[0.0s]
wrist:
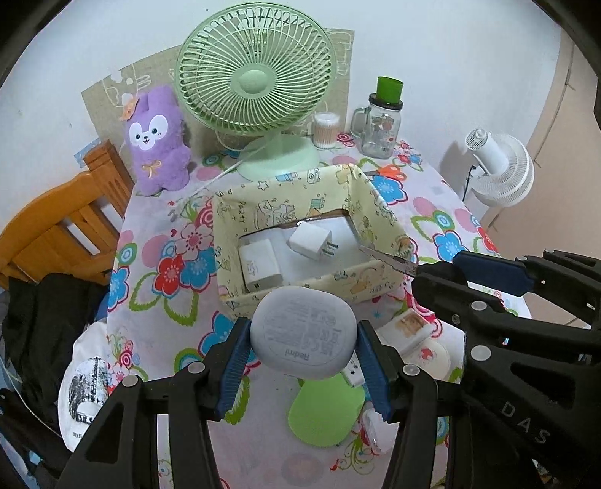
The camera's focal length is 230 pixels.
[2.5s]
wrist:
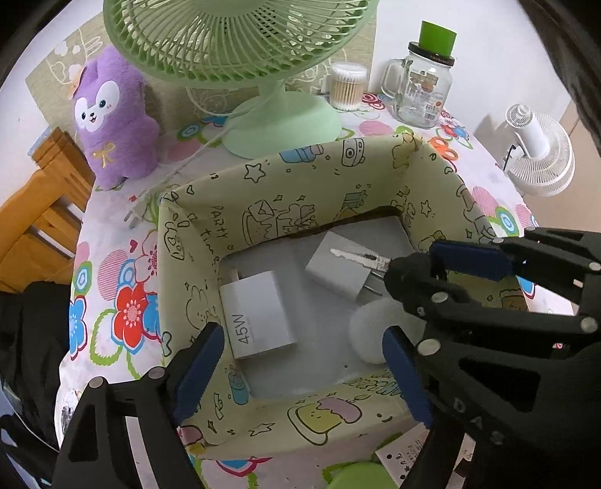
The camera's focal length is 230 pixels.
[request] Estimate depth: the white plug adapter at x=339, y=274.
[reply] 16.9 centimeters
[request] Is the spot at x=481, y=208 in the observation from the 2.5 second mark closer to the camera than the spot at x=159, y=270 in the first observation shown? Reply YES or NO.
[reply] YES
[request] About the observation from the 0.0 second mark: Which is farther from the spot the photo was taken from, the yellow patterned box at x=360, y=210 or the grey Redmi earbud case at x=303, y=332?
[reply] the yellow patterned box
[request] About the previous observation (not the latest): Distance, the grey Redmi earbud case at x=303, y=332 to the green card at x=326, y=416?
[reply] 18.1 centimeters
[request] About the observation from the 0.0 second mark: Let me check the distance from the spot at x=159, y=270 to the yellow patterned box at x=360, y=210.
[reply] 31.6 centimeters
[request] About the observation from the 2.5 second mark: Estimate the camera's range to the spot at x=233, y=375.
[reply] 13.2 centimeters
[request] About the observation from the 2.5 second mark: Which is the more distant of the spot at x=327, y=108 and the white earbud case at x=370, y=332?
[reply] the spot at x=327, y=108
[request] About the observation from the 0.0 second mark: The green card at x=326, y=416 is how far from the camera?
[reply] 20.3 centimeters
